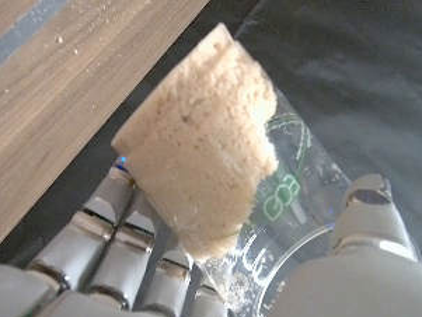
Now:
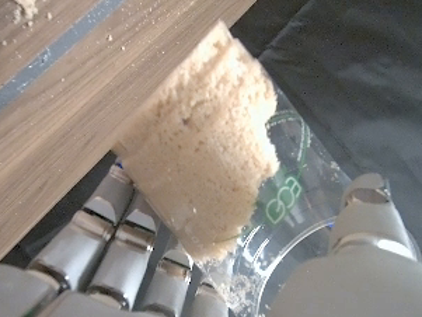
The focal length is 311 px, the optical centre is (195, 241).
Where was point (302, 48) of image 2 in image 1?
[259, 47]
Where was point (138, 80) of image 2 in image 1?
[94, 87]
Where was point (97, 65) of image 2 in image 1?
[47, 72]
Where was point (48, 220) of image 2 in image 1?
[3, 250]
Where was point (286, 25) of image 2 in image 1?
[242, 25]
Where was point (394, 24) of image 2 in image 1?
[343, 20]
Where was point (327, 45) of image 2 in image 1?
[283, 43]
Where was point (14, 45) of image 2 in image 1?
out of view
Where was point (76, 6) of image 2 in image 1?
[16, 1]
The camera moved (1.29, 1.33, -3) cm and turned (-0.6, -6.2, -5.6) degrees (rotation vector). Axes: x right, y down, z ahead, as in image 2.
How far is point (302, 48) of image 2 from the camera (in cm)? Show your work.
Same point in image 1: (259, 47)
Lens distortion: small, but non-square pixels can throw off triangulation
Depth: about 62.8 cm
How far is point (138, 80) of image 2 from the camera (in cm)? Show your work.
Same point in image 1: (94, 87)
Lens distortion: small, but non-square pixels can throw off triangulation
Depth: about 41.0 cm
